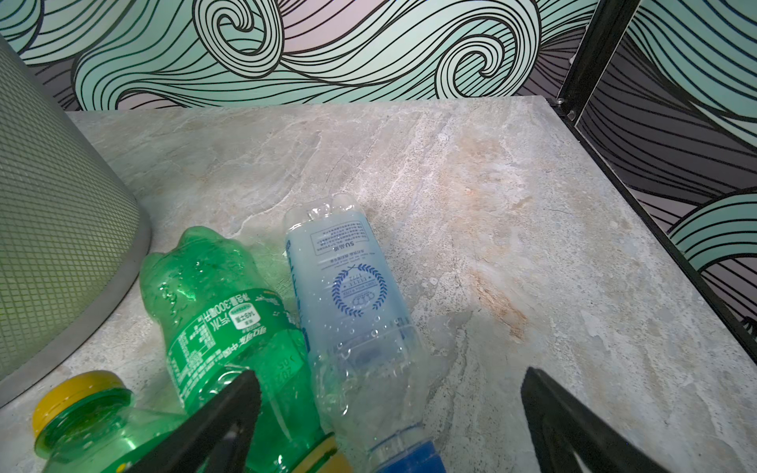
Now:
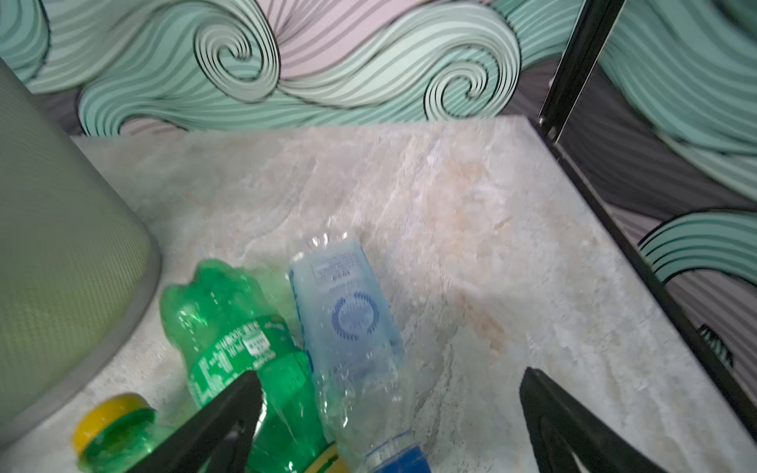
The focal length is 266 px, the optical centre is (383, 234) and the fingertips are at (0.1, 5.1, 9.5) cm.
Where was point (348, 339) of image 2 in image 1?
[350, 315]
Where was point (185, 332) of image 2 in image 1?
[165, 304]
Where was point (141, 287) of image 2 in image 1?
[127, 262]
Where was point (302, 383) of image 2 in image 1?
[298, 366]
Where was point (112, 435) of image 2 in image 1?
[76, 417]
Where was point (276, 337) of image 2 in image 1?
[268, 312]
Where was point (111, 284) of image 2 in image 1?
[93, 255]
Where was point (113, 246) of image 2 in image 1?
[99, 216]
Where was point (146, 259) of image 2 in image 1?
[135, 232]
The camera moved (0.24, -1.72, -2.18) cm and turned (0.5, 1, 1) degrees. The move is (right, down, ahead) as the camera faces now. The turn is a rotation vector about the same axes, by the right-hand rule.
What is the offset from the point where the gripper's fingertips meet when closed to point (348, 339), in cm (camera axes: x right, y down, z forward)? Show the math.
In image 1: (350, 315)
Lens distortion: small, but non-square pixels can throw off triangulation
Depth ~ 15.9 cm
Right of the camera ~ -2.1 cm
Down from the camera ~ 5.9 cm
Offset = (right, down, depth) - fingertips = (-2.1, 5.9, 15.9) - (0.1, 5.1, 9.5) = (-2.2, 0.8, 6.4) cm
Between the fingers? no
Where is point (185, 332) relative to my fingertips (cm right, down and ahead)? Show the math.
In image 1: (165, 304)
Lens distortion: small
Without the rotation = (165, 304) rotated by (-0.5, -1, -1) degrees = (158, 311)
Parallax in x = 158 - 185 = -27 px
Pixels from centre = 158 - 383 = -225 px
Depth = (focal length * move right - pixels from centre * move ahead) / parallax = (266 * 0.24 - (-225) * (-2.18)) / (-27) = (63.84 - 490.5) / (-27) = -426.66 / (-27) = 15.8 cm
Right of the camera ~ -11.9 cm
Down from the camera ~ 5.5 cm
Offset = (right, down, depth) - fingertips = (-11.9, 5.5, 15.8) - (0.1, 5.1, 9.5) = (-12.0, 0.4, 6.3) cm
Between the fingers? no
